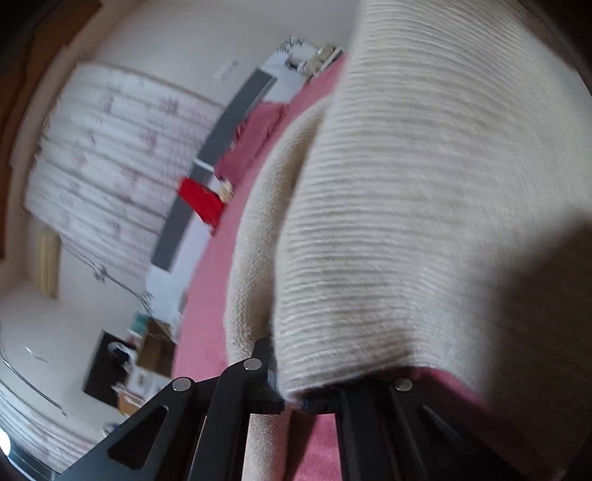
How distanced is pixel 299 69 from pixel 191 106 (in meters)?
0.93

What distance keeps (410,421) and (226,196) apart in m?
1.64

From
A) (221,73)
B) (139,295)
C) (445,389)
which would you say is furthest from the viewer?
(139,295)

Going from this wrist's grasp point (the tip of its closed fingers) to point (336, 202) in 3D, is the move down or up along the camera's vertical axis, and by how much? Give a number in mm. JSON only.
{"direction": "up", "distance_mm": 56}

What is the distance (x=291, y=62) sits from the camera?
1382 mm

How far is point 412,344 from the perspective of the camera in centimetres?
7.5

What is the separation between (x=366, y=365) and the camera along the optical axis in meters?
0.07

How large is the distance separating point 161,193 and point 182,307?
98.7 cm

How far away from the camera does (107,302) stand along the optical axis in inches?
70.60

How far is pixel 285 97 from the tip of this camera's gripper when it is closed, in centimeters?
191.3

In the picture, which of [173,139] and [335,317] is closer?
[335,317]

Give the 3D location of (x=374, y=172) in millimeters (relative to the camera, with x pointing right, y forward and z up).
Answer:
(34, 83, 34)

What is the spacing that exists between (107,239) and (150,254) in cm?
49.7

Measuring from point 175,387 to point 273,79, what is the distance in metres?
2.07

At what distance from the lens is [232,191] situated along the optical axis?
150.3cm

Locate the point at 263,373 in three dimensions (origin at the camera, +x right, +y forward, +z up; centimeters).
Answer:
(-1.0, 7.8, -4.5)

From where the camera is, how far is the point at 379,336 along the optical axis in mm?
75

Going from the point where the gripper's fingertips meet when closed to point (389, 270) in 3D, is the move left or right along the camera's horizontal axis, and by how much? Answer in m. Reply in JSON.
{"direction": "right", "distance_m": 0.037}

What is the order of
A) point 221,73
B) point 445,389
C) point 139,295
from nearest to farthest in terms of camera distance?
point 445,389 < point 221,73 < point 139,295

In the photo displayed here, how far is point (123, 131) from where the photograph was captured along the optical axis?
1.32m

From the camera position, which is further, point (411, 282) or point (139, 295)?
point (139, 295)

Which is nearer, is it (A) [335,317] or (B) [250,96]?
(A) [335,317]

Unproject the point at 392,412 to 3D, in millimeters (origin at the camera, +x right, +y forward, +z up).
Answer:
(36, 60, -55)

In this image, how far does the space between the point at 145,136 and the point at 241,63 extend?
1002mm

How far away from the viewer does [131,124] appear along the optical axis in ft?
4.34

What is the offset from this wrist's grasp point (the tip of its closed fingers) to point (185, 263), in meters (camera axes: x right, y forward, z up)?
(-0.877, 1.637, -0.022)

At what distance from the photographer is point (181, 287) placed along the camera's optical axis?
1.82m
